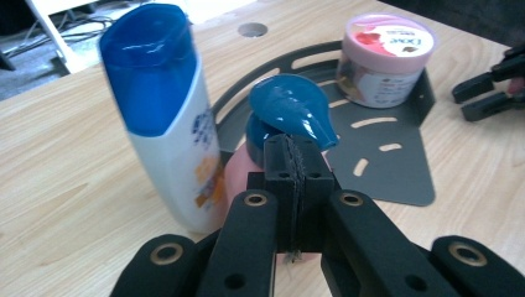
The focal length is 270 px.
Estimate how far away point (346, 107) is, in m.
0.323
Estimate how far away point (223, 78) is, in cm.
36.1
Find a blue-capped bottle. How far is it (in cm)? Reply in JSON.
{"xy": [170, 124], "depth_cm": 12.5}
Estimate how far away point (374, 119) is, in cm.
31.0
